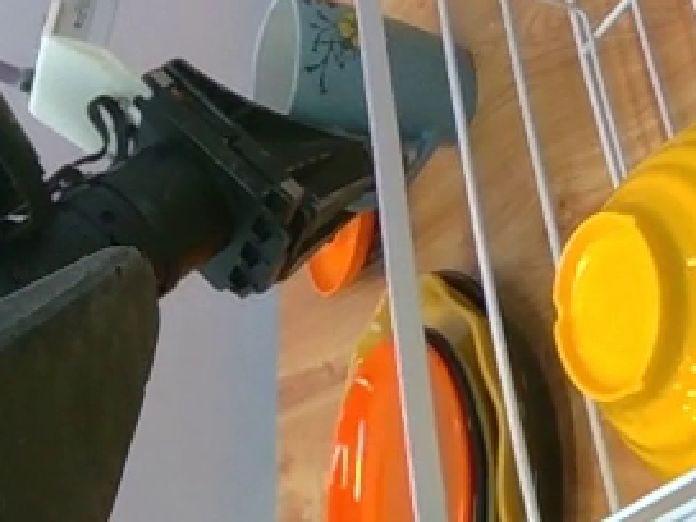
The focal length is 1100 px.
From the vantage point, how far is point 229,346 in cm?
89.8

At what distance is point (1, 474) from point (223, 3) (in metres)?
0.88

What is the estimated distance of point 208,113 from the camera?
0.49 meters

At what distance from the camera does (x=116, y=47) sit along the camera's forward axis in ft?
3.01

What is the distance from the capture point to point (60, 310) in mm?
127

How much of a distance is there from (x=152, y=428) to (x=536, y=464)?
451 millimetres

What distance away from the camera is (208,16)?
0.95 meters

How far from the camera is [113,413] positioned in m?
0.14

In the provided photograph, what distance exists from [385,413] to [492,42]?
0.20 meters

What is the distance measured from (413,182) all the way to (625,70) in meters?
0.21

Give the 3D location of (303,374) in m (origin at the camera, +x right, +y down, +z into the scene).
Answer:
(-0.028, 0.079, 0.804)

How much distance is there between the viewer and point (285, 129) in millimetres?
513

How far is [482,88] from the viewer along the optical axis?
0.57 m

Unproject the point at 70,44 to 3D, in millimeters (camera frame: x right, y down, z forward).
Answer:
(-121, -97, 503)

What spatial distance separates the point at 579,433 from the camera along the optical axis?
1.522ft

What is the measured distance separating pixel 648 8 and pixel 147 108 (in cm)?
22.1

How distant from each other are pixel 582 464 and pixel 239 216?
0.596 feet

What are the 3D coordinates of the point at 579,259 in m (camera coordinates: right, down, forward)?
(0.072, -0.001, 0.336)
